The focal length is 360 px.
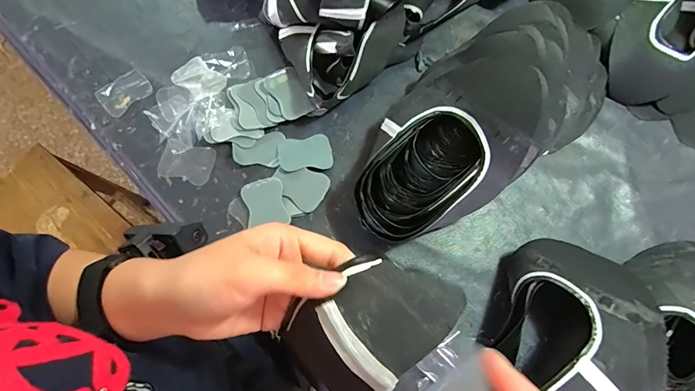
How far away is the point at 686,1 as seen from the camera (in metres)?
0.59

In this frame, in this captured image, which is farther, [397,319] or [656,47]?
[656,47]

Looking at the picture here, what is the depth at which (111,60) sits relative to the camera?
0.55 metres

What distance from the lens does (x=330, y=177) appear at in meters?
0.52

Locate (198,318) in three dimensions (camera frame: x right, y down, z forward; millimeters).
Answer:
(-86, 71, 200)

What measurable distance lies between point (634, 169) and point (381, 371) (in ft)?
1.86

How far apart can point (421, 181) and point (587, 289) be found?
0.23m

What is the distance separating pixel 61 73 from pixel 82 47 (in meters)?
0.05

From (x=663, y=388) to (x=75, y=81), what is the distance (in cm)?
85.0

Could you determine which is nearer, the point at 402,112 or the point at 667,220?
the point at 402,112

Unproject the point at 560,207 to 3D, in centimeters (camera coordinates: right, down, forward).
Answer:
(30.8, 1.9, 54.1)

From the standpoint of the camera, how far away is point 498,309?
50.0 cm

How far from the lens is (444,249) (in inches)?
20.12

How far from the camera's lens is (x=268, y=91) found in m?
0.53

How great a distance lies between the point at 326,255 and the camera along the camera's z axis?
218 millimetres

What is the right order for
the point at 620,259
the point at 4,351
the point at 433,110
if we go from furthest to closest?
the point at 620,259 → the point at 433,110 → the point at 4,351

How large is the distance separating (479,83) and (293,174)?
0.26 m

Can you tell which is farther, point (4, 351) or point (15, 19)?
point (15, 19)

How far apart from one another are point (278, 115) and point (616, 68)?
51.7 cm

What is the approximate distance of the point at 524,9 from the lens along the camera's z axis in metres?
0.46

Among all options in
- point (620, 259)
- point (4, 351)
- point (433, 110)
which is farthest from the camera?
point (620, 259)

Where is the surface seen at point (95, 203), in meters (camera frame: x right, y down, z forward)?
(-0.591, 0.019, 0.810)

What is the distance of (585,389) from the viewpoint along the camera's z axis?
394mm
